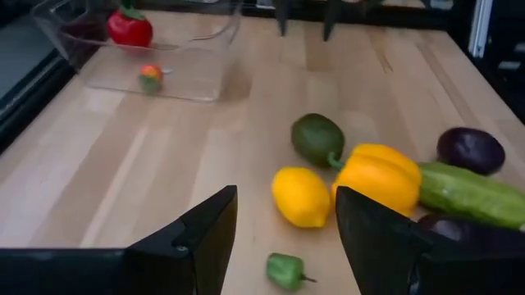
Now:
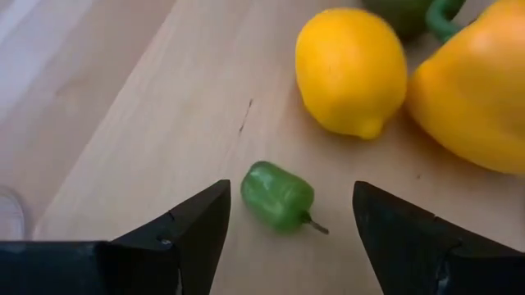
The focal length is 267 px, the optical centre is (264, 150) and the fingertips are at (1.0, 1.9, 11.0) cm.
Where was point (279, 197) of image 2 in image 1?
[287, 268]
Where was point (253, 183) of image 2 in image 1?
[272, 266]
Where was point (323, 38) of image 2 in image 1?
[286, 183]
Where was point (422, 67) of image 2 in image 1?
[333, 186]
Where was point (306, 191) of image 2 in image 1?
[299, 262]
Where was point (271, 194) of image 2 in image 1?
[283, 269]
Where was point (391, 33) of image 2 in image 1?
[316, 176]
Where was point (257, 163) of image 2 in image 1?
[271, 254]
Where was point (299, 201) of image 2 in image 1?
[298, 268]
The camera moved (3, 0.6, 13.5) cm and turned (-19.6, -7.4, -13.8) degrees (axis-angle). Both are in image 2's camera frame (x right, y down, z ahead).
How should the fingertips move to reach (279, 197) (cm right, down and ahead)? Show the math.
Same point in image 1: (287, 268)
Lens distortion: small
Corrected for the turn = (287, 268) rotated by (19.6, 7.4, 13.8) degrees = (302, 177)
Parallax in x = 302 - 279 = 23 px
Pixels from centre = 302 - 264 = 38 px
Depth = (focal length * move right - pixels from centre * move ahead) / parallax = (267 * 3 - 38 * 13.5) / 23 = (801 - 513) / 23 = 288 / 23 = 12.5 cm
Right of the camera = (x - centre x) * depth / focal length = (279 - 264) * 12.5 / 267 = 0.7 cm
Down from the camera = (y - centre y) * depth / focal length = (197 - 150) * 12.5 / 267 = 2.2 cm
From the fingertips = (right, down, depth) - fingertips = (0.7, 2.2, 12.5) - (1.0, 1.9, 11.0) = (-0.3, 0.3, 1.5) cm
Between the fingers? maybe
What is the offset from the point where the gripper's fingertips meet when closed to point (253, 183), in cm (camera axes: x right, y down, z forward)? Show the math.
Same point in image 1: (272, 266)
Lens distortion: small
Corrected for the turn = (272, 266) rotated by (19.6, 7.4, 13.8) degrees = (289, 172)
Parallax in x = 289 - 253 = 36 px
Pixels from centre = 289 - 264 = 25 px
Depth = (focal length * move right - pixels from centre * move ahead) / parallax = (267 * 3 - 25 * 13.5) / 36 = (801 - 337.5) / 36 = 463.5 / 36 = 12.9 cm
Right of the camera = (x - centre x) * depth / focal length = (253 - 264) * 12.9 / 267 = -0.5 cm
Down from the camera = (y - centre y) * depth / focal length = (183 - 150) * 12.9 / 267 = 1.6 cm
From the fingertips = (right, down, depth) - fingertips = (-0.5, 1.6, 12.9) - (1.0, 1.9, 11.0) = (-1.5, -0.3, 1.9) cm
Between the fingers? no
